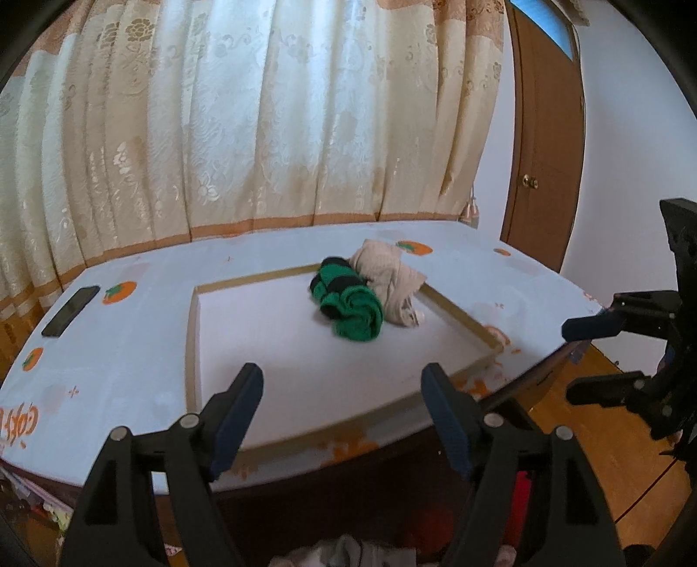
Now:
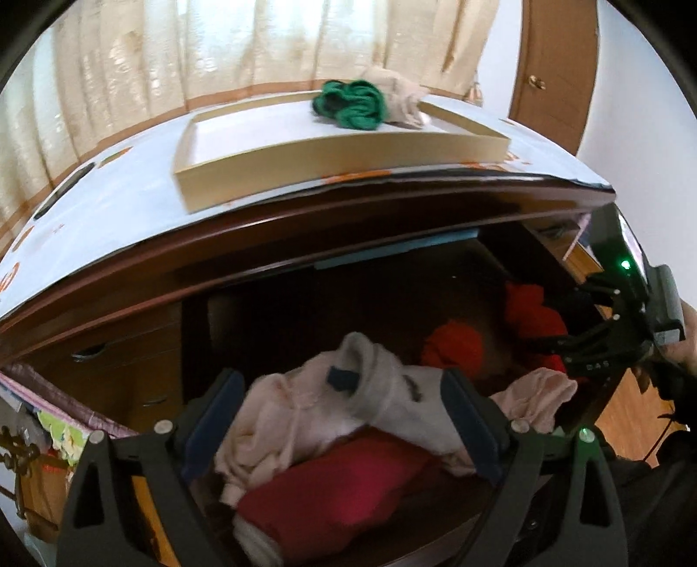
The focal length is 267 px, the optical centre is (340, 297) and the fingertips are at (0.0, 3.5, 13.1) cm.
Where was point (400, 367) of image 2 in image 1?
[381, 555]
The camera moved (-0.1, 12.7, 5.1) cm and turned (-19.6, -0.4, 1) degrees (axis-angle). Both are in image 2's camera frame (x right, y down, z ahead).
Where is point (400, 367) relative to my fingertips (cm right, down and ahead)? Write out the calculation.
Match in image 1: (381, 555)
Lens distortion: too large to triangulate
Depth: about 18.2 cm
Right of the camera: about 4.3 cm
Down from the camera: about 4.9 cm
From the fingertips = (right, down, depth) - fingertips = (4.3, 4.9, 18.2) - (0.0, 3.5, 13.1) = (4.3, 1.4, 5.1) cm
Between the fingers? no
